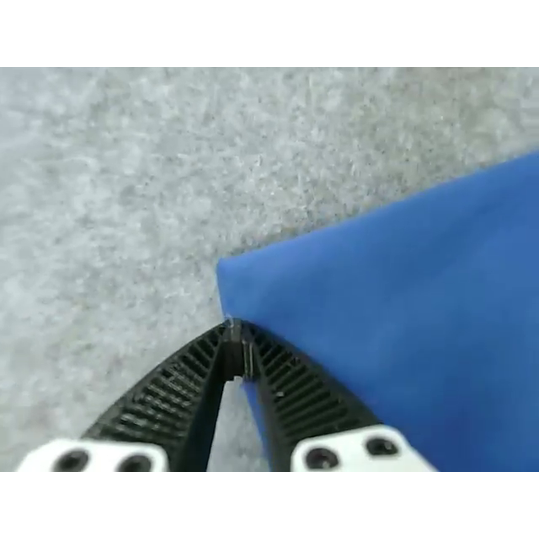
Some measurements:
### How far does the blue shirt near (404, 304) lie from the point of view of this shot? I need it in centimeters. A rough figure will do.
13 cm

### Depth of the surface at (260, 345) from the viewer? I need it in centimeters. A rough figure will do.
12 cm

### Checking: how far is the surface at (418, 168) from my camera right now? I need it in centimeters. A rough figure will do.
13 cm

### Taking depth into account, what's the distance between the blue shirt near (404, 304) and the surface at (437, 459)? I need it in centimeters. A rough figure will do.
6 cm

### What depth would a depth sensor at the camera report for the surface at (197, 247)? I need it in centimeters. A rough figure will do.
13 cm

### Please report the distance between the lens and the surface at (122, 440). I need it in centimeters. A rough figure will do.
8 cm

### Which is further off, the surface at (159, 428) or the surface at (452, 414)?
the surface at (452, 414)

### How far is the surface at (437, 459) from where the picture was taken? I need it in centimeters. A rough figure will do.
14 cm

